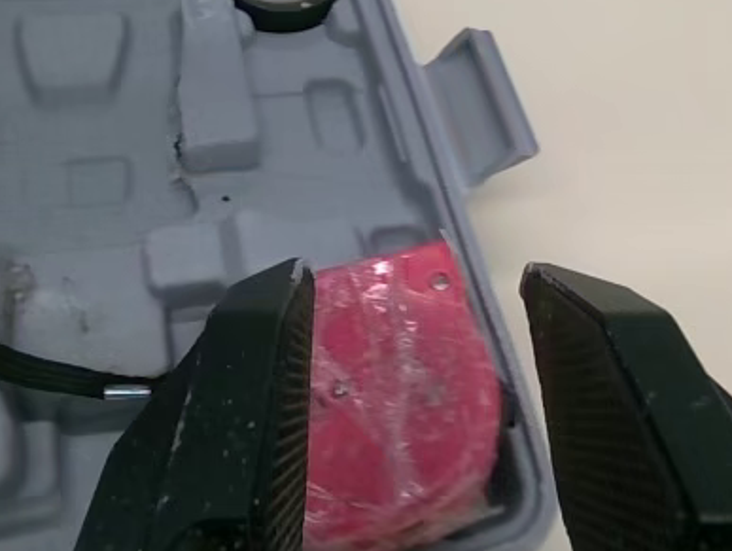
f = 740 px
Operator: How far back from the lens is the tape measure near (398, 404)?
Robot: Around 14.3 cm
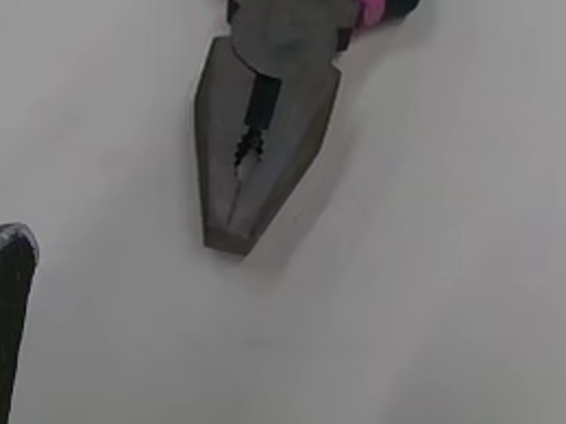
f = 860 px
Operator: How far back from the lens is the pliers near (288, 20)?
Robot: Around 16.2 cm
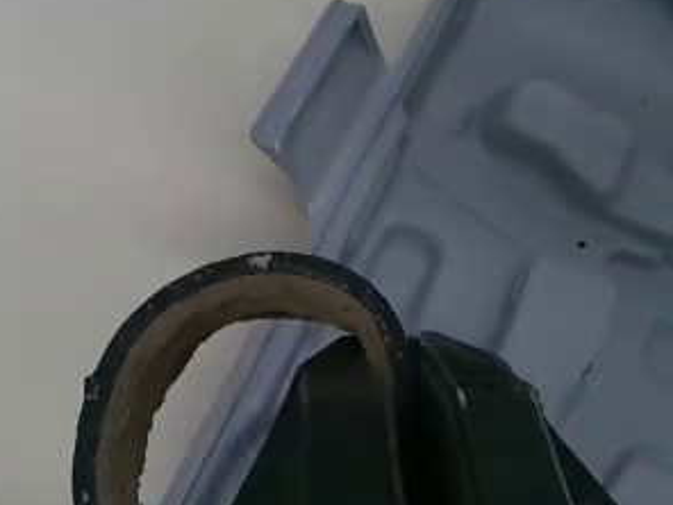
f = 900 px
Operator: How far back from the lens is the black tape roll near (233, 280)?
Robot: Around 8.7 cm
